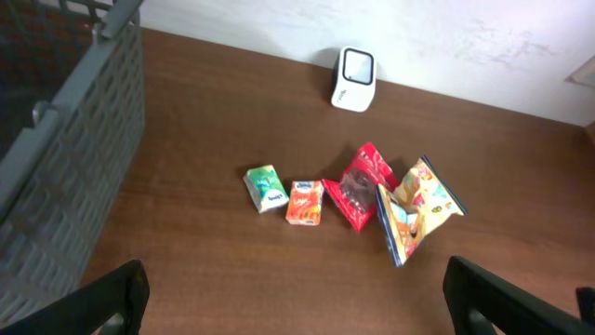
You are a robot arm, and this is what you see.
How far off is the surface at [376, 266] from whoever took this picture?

approx. 51.5 cm

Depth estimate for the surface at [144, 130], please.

approx. 53.5 cm

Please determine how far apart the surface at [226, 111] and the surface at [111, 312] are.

approx. 56.0 cm

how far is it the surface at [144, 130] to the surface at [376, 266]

approx. 47.0 cm

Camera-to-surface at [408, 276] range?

approx. 52.1 cm

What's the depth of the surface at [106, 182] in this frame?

approx. 37.6 cm

